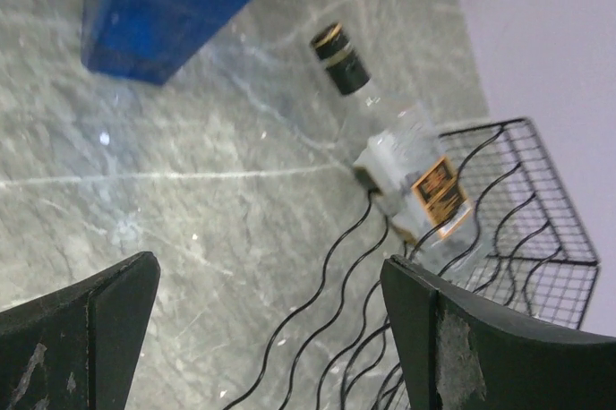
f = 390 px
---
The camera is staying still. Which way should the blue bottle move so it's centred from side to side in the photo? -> right
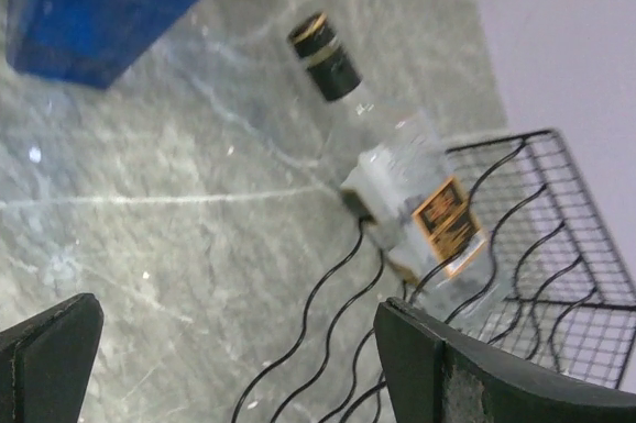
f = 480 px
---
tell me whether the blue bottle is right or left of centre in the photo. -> left
